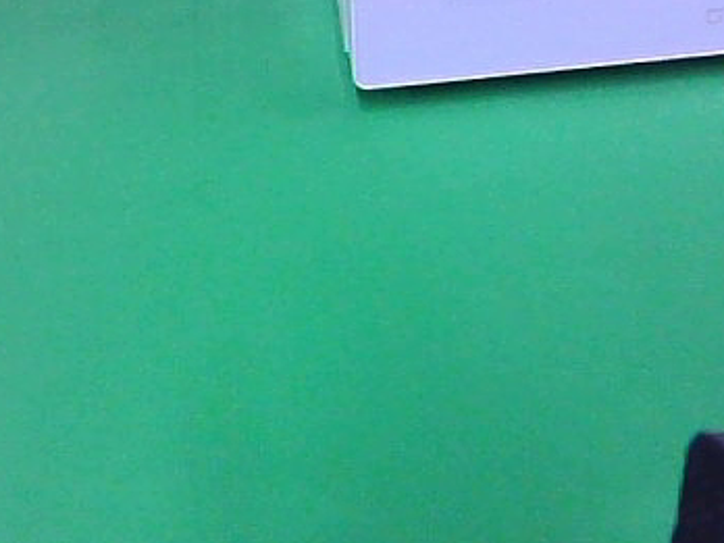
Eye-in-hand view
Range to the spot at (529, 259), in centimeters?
It's 48.0 cm away.
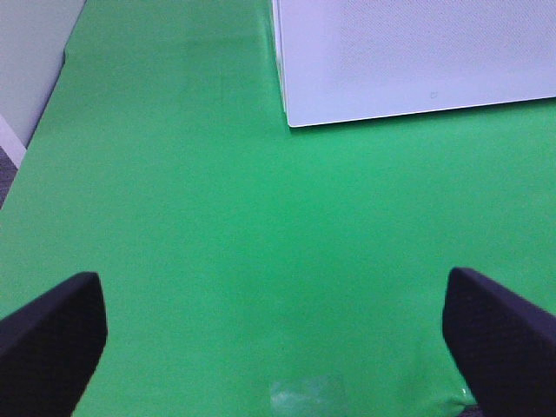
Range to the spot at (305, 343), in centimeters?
It's 37.6 cm away.
